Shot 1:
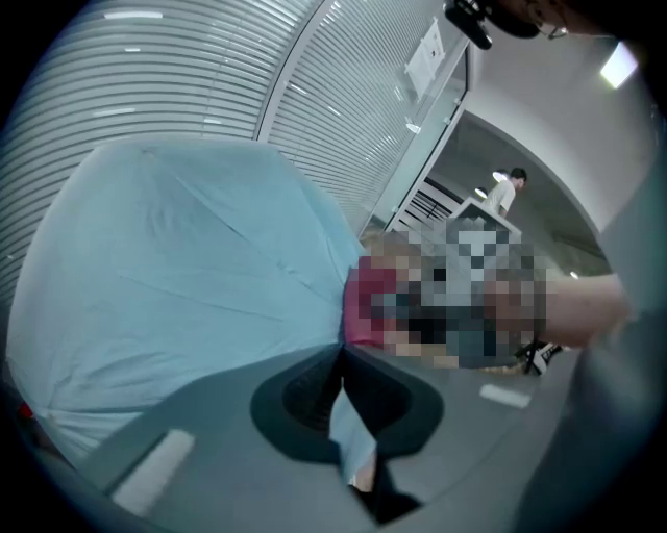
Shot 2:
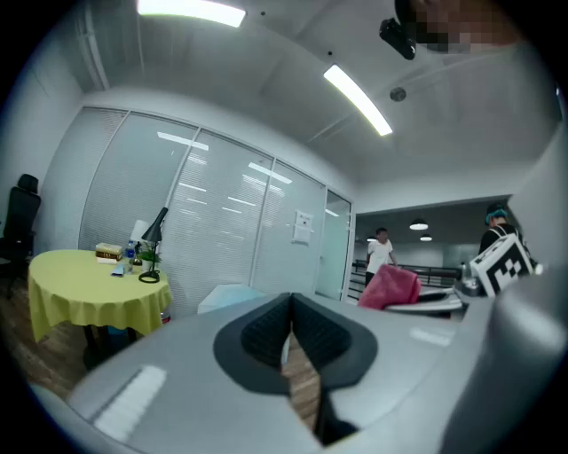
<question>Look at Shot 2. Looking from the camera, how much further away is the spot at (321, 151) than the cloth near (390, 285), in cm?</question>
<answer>236.0 cm.</answer>
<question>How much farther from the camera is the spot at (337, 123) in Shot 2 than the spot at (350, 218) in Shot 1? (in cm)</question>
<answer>85.9 cm.</answer>
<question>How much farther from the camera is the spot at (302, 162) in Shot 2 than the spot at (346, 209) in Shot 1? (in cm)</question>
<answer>115.5 cm.</answer>
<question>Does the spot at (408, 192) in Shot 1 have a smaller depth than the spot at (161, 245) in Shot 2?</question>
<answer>No.</answer>
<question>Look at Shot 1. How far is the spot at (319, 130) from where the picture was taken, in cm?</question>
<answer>50.2 cm.</answer>
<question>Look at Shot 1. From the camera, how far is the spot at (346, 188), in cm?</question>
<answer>90.4 cm.</answer>
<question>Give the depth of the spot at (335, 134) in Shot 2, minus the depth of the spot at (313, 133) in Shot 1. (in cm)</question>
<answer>188.9 cm.</answer>
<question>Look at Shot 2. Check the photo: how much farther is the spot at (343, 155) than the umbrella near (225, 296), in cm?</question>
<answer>169.6 cm.</answer>
